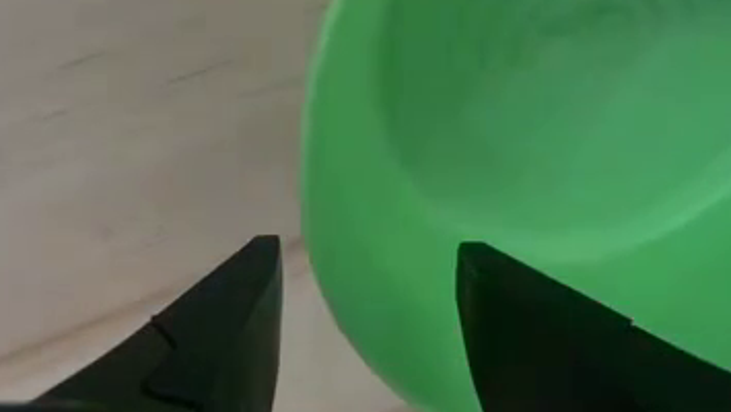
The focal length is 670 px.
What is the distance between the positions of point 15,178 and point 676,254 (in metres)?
0.139

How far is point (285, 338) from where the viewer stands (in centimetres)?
15.7

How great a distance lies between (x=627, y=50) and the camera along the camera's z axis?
0.137 metres

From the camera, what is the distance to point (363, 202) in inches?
4.85

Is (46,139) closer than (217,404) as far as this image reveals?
No

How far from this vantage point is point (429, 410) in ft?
0.374

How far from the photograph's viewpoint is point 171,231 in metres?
0.137

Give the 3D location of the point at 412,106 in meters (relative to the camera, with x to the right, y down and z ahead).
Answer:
(0.009, -0.020, 0.133)

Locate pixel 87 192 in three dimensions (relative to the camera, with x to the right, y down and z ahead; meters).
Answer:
(-0.056, -0.003, 0.129)

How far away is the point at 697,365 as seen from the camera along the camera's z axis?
70mm

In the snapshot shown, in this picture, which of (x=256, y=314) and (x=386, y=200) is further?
(x=386, y=200)

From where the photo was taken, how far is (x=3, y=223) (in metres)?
0.129

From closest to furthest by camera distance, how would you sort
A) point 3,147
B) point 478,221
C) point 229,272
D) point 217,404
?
point 217,404 < point 229,272 < point 3,147 < point 478,221

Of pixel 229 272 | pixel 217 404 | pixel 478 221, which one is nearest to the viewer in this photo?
pixel 217 404

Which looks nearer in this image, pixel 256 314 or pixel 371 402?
pixel 256 314

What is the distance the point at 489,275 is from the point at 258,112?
58mm

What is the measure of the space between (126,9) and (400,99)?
0.055 m

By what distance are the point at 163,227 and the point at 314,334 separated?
4.4 cm

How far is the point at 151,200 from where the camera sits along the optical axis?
0.436 feet

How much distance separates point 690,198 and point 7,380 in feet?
0.519

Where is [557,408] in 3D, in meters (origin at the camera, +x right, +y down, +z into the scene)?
(0.021, 0.022, 0.077)

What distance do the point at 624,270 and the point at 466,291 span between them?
6.4cm

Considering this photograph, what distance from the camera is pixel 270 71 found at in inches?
4.94
